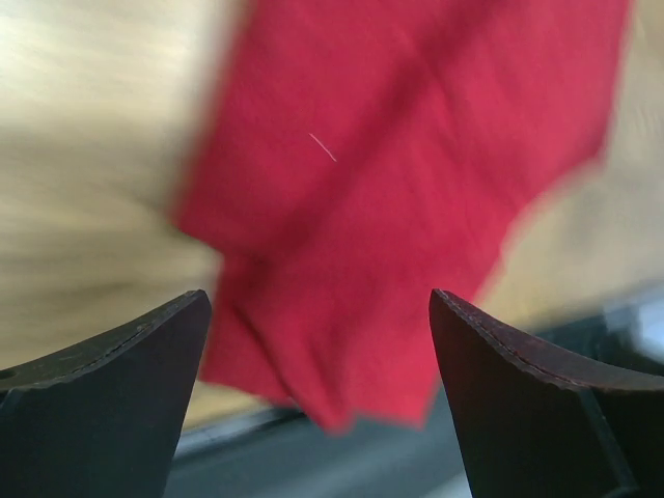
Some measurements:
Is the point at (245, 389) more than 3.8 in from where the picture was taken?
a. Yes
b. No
a
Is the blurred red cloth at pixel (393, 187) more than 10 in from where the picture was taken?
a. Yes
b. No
b
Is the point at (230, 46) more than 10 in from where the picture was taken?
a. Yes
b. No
b
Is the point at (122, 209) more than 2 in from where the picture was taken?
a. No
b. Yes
b
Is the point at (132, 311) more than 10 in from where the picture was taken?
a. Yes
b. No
b
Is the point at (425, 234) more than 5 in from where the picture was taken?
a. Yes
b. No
a
